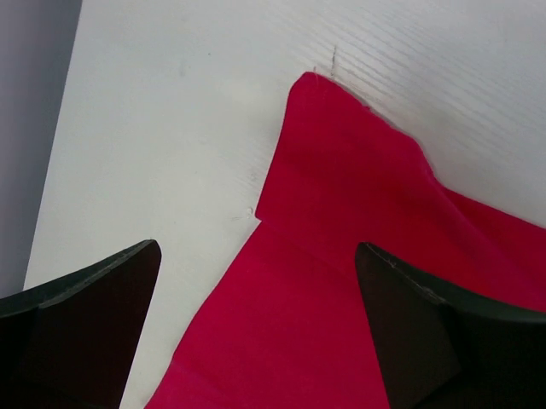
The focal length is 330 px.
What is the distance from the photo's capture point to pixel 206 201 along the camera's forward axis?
0.259 m

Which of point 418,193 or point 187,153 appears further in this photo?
point 187,153

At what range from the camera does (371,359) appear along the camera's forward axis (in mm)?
244

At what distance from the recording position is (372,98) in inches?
7.58

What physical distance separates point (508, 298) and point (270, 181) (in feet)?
0.521

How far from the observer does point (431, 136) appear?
0.613 feet

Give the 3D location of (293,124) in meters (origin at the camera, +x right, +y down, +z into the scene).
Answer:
(0.015, -0.055, 0.213)

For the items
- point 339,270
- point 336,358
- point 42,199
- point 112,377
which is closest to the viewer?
point 112,377

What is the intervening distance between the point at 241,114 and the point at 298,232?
3.54 inches

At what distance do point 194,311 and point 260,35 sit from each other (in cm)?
23.0

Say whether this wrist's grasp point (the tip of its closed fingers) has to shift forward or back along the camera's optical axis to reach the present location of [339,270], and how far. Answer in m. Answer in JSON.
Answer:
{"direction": "forward", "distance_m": 0.081}

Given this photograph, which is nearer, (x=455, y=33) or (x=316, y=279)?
(x=455, y=33)

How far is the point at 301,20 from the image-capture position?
194 mm

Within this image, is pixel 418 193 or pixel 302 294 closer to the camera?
pixel 418 193

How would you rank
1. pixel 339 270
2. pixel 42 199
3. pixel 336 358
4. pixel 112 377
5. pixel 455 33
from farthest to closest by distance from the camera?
pixel 42 199
pixel 336 358
pixel 339 270
pixel 455 33
pixel 112 377

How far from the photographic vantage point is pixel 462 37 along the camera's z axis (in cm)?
16.8

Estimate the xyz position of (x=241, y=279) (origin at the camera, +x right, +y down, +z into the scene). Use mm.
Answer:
(-23, 56, 268)

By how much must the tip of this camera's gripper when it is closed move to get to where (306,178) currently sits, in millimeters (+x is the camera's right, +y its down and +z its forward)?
(30, -38, 70)

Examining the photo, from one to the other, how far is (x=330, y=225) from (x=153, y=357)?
0.247m

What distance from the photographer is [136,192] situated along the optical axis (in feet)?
0.928

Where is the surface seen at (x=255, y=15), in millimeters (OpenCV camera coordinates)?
(-8, -119, 203)

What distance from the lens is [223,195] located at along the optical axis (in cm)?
25.1

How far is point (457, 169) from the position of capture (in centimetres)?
18.7

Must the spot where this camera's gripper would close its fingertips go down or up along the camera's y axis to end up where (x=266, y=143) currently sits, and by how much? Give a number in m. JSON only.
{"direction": "up", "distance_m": 0.062}

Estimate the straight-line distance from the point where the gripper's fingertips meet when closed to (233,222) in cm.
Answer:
10.8

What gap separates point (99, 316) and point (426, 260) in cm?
18.0

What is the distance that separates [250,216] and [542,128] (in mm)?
179
